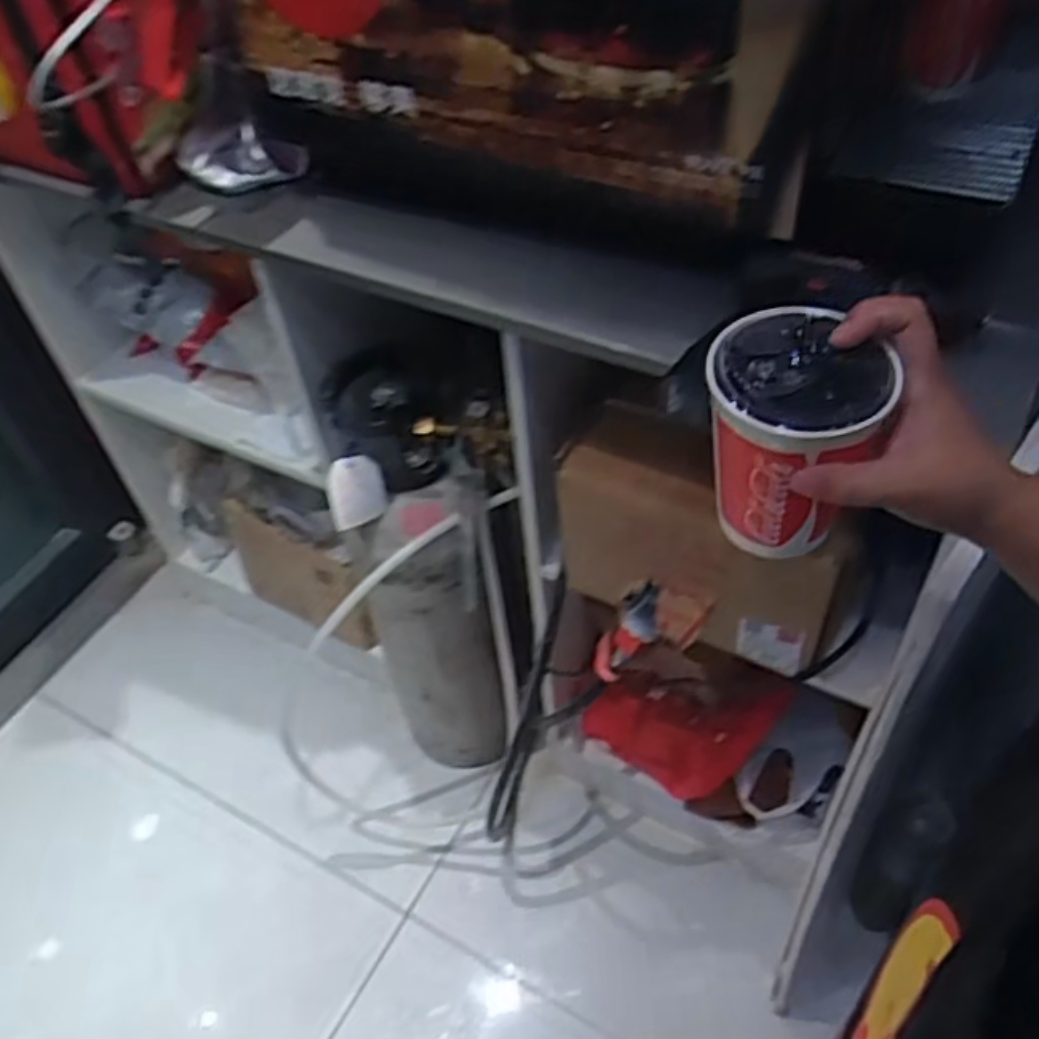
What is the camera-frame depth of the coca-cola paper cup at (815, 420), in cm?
47.2
